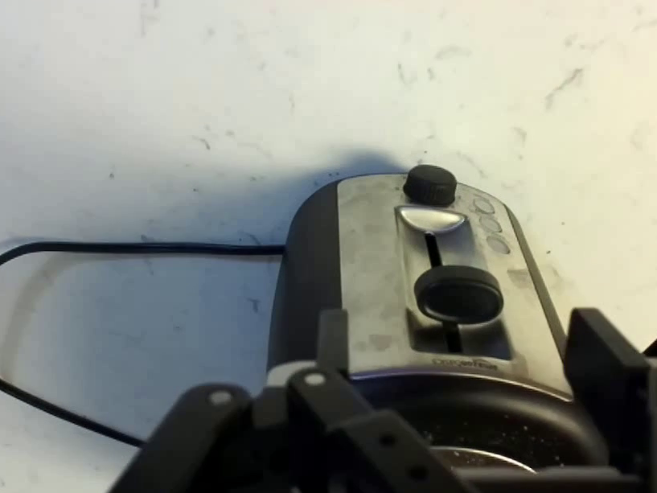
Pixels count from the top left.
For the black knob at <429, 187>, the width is 2.7 cm.
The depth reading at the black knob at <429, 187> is 31.4 cm.
